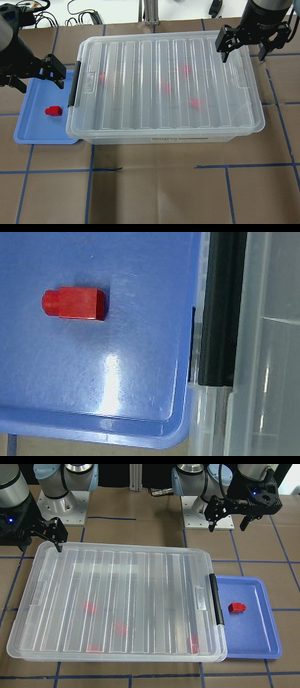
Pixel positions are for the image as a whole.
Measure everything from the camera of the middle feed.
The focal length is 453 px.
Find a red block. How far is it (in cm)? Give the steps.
Location: (75, 303)
Edges: (42, 303), (106, 303)
Span in the image = 106 - 42 = 64 px
True span: about 6.3 cm
Depth = focal length * true span / span in the image = 453 * 6.3 / 64 = 44.6 cm
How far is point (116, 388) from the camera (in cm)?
49.5
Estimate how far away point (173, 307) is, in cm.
48.6
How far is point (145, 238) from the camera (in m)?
0.479
